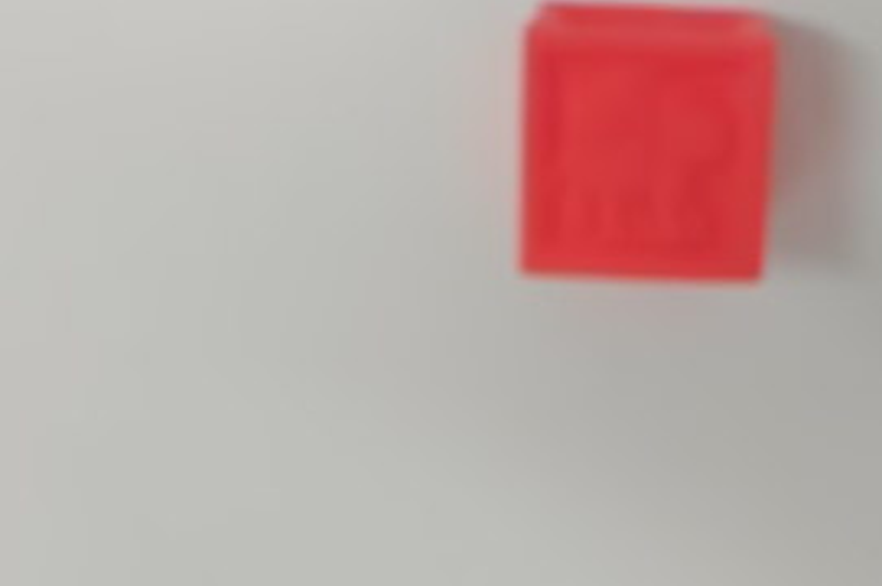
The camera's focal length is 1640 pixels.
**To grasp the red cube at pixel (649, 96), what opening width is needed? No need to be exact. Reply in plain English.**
The red cube at pixel (649, 96) is roughly 5 cm across.

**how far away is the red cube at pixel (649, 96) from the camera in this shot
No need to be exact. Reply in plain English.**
From the viewpoint of this photo, the red cube at pixel (649, 96) is 35 cm away.

